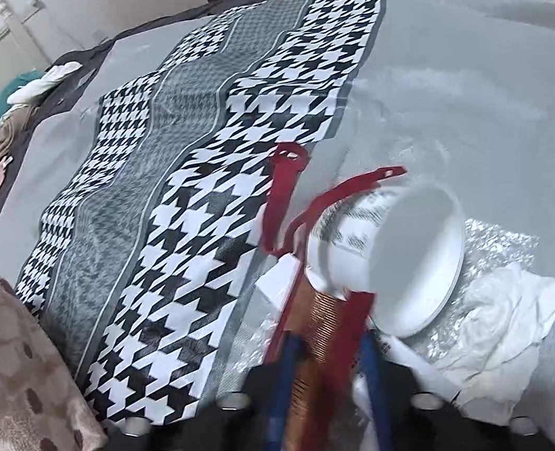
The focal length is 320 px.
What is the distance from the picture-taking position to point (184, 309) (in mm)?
208

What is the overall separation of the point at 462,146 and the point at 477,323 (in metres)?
0.139

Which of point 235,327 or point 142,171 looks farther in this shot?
point 142,171

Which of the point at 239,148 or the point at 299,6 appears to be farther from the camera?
the point at 299,6

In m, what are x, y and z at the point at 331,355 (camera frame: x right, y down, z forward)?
(0.020, 0.051, 0.118)

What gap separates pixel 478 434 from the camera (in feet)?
0.186

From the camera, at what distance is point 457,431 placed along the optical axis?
0.178 ft

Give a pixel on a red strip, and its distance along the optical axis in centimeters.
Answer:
(282,191), 22.1 centimeters

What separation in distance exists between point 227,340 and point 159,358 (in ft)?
0.171

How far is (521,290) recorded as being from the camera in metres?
0.118

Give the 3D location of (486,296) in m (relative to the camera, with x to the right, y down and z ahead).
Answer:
(0.094, 0.031, 0.122)

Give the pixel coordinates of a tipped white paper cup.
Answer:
[403, 254]

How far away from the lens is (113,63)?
1.978 ft

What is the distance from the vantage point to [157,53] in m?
0.539

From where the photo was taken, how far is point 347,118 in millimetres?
264

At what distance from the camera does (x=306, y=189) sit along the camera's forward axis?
0.224 meters

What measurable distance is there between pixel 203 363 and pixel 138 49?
2.246ft

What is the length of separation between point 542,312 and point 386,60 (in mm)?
286

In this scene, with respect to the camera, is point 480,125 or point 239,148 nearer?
point 480,125
